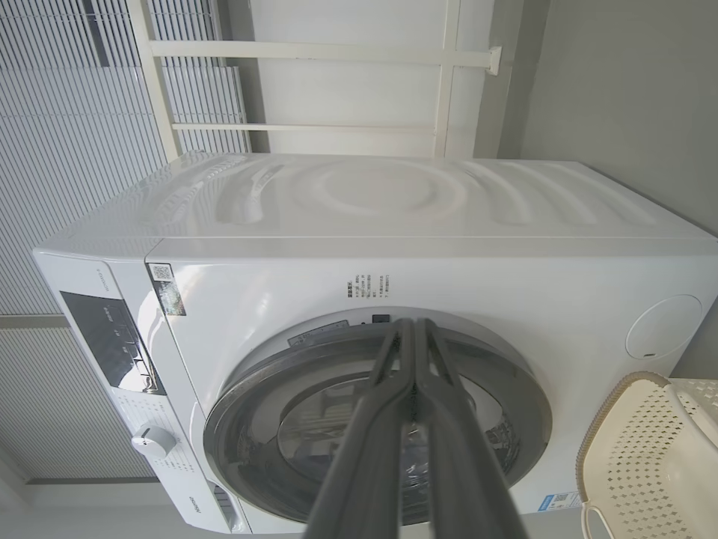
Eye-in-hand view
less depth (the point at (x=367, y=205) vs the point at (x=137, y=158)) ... The point at (x=367, y=205)
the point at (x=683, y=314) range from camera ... 0.43 metres
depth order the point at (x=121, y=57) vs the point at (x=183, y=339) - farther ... The point at (x=121, y=57)
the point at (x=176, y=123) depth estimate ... 1.27 metres
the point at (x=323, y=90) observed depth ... 1.25 metres
